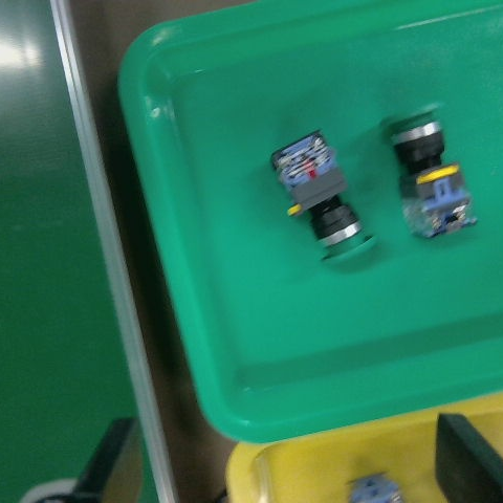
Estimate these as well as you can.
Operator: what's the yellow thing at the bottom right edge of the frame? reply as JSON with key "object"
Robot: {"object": "yellow tray"}
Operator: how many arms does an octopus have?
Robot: An octopus has eight arms.
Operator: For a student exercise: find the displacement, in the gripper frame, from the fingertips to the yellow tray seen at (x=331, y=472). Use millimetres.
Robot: 45 mm to the right, 114 mm down, 172 mm forward
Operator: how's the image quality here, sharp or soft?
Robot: a bit soft and grainy
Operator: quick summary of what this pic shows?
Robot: A green tray holding two small devices with black cylindrical parts and exposed circuit boards, with part of a yellow tray below it and a green surface to the left.
